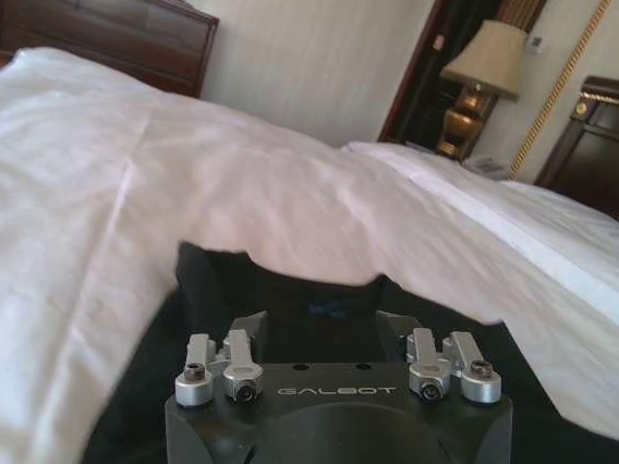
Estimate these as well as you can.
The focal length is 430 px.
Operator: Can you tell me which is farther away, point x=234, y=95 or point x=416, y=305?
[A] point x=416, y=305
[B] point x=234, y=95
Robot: [B] point x=234, y=95
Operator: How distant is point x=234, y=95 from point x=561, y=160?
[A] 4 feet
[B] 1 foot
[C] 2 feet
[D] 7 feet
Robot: [D] 7 feet
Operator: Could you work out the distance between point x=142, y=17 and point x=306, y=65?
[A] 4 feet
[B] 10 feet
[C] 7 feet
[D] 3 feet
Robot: [A] 4 feet
